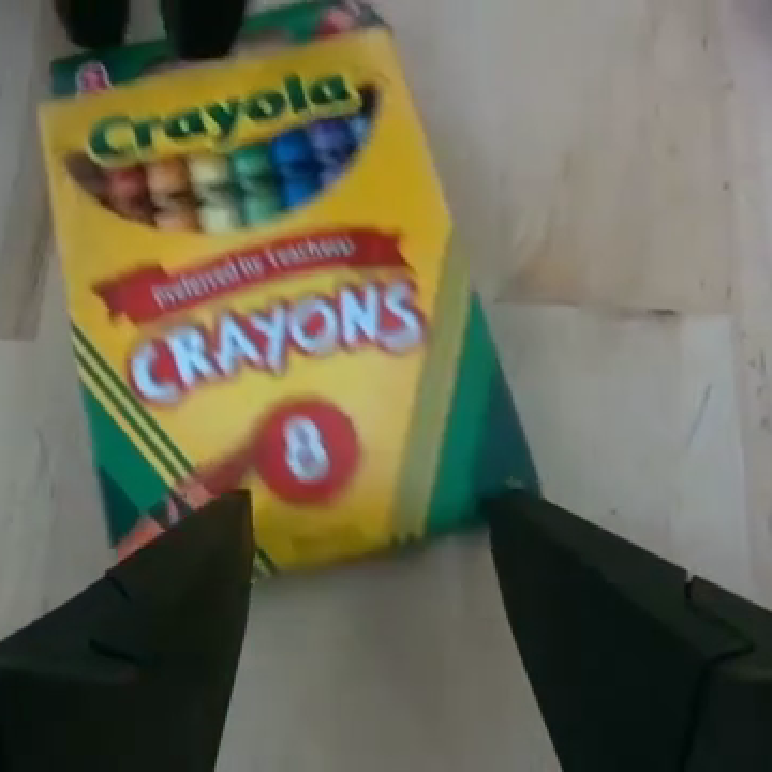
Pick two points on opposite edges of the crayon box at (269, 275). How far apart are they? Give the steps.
Actual size ≈ 9.1 cm
Opposite edges: (219, 60), (335, 559)
Apparent size = sqrt((335 - 219)^2 + (559 - 60)^2) = 512 px
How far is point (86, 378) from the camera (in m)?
0.115
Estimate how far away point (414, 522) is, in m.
0.109
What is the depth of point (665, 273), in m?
0.132
